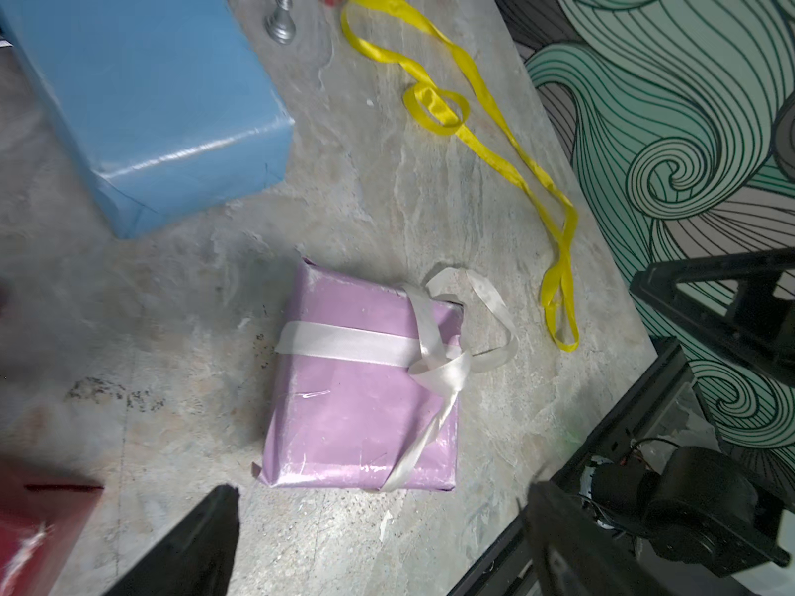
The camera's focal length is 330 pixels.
Q: Where do I need to move, side to side and up and down, to be pointing at the blue box at (152,83)? [centimeters] Count left and down as positive.
A: (14.5, -11.0)
Q: The lilac gift box at (351,410), left or right of the fingertips, and how much? [centimeters] Use signs: + is left.
A: 2.1
Q: What is the separation between the fingertips and the silvery white ribbon bow at (440,365)? [centimeters]
A: 14.8
Q: With 40 cm more along my pointing direction, would I still be short of the blue box at (152,83)? True or false?
A: False
